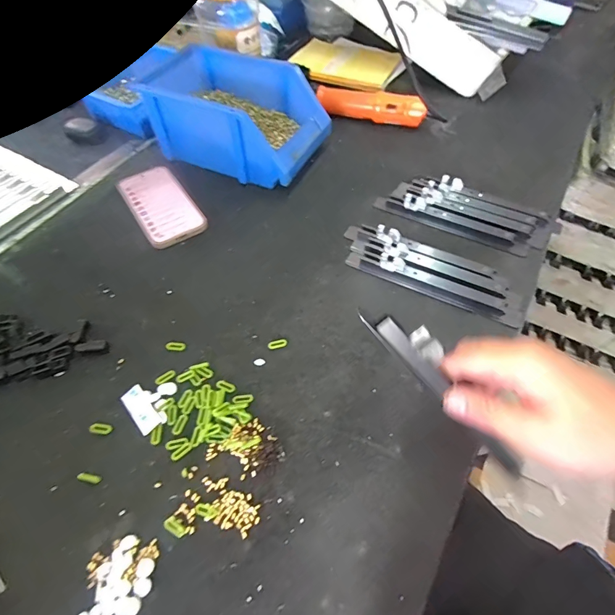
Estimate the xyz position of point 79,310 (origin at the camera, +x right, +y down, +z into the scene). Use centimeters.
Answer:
(-26.3, 0.4, 43.3)

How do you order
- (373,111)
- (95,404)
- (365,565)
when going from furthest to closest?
(373,111) → (95,404) → (365,565)

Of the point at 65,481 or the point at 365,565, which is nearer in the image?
the point at 365,565

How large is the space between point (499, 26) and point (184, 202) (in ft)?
2.007

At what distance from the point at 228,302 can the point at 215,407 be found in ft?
0.427

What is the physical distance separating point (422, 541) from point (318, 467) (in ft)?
0.331

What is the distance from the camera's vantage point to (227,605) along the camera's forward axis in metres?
0.281

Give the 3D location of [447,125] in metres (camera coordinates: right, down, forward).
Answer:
(0.240, -0.312, 0.642)

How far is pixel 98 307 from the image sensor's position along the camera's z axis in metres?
0.439

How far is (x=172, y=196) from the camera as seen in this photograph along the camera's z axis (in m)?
0.533

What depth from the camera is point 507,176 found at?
21.86 inches

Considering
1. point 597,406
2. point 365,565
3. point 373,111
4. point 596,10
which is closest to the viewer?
point 597,406

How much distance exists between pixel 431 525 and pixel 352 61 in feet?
2.603

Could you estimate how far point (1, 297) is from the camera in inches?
17.51

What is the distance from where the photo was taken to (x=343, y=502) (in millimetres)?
321

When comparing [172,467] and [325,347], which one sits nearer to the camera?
[172,467]

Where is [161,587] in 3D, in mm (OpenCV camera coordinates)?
(-112, 215, 288)

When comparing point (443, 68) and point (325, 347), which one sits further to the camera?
point (443, 68)

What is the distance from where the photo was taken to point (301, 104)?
0.574 metres

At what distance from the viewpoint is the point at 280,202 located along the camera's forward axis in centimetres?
54.6

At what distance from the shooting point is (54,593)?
289 millimetres

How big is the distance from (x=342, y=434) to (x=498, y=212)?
1.186 feet

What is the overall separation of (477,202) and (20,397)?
22.99 inches
